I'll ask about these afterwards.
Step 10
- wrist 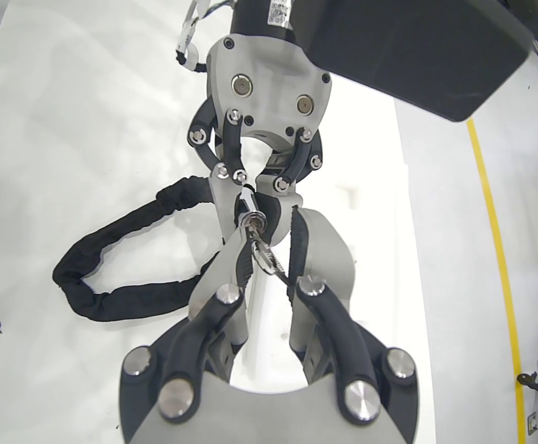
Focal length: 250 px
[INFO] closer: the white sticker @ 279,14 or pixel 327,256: Pixel 327,256
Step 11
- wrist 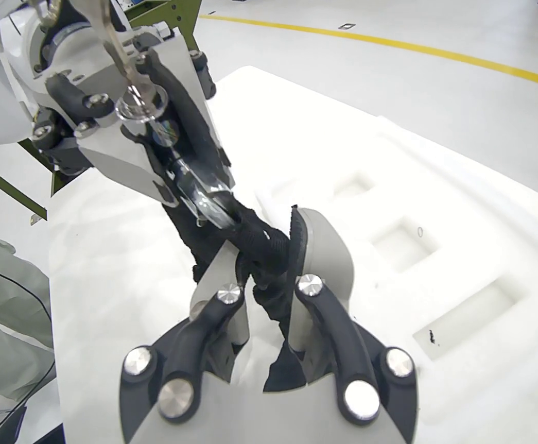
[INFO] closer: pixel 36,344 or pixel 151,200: Pixel 151,200
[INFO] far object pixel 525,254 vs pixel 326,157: Pixel 326,157
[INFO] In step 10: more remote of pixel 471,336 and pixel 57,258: Pixel 471,336
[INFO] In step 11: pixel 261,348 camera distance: 25.7 cm
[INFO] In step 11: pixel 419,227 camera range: 25.0 cm
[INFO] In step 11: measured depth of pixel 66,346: 33.4 cm
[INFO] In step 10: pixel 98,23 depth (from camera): 32.4 cm
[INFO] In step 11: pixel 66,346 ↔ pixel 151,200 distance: 25.5 cm
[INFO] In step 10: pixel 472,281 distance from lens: 128.4 cm
